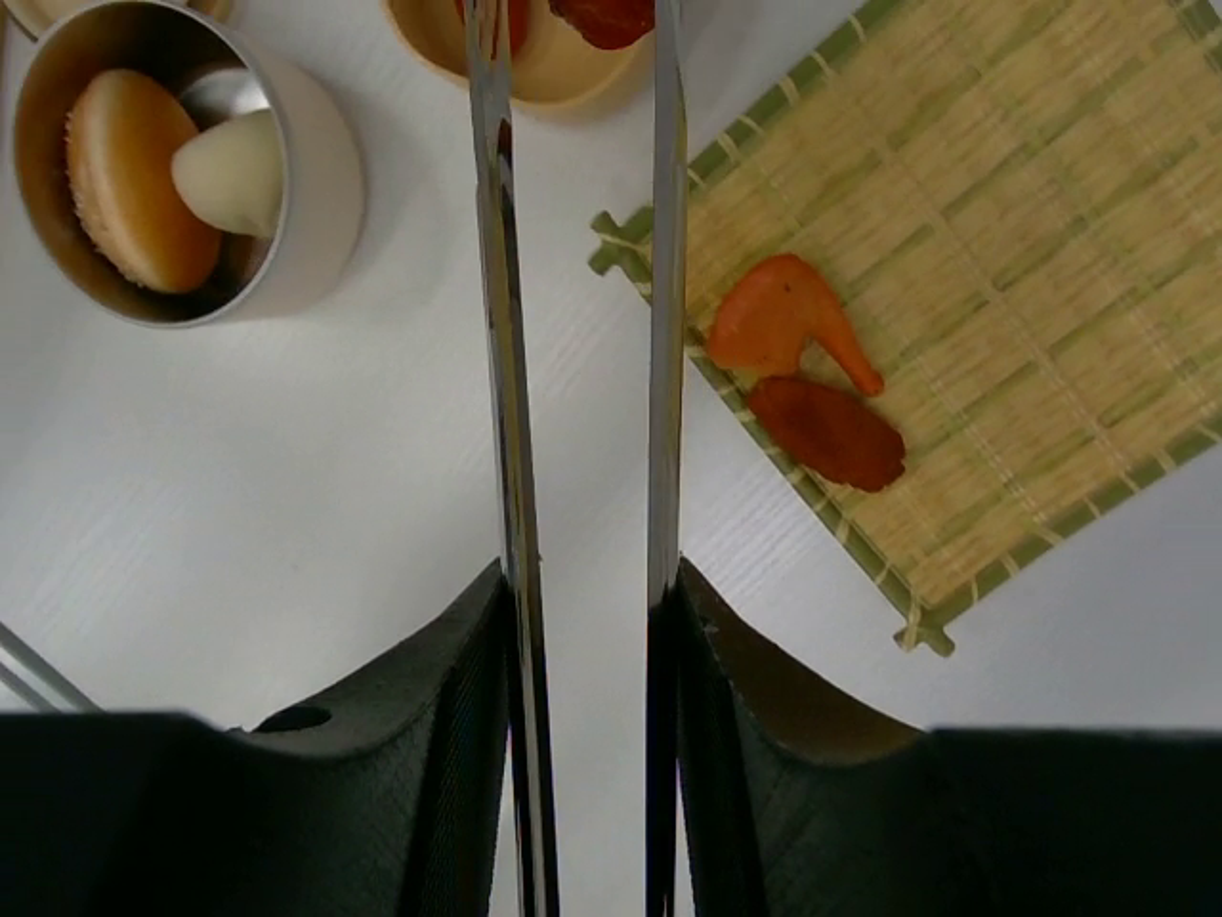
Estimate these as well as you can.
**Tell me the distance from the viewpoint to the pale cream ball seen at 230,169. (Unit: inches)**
10.8 in

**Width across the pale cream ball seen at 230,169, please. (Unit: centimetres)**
4.2 cm

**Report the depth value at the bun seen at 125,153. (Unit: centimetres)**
28.2 cm

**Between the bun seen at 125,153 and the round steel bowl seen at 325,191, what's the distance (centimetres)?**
7.7 cm

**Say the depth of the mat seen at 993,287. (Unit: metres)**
0.288 m

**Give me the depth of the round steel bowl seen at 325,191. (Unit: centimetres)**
28.7 cm

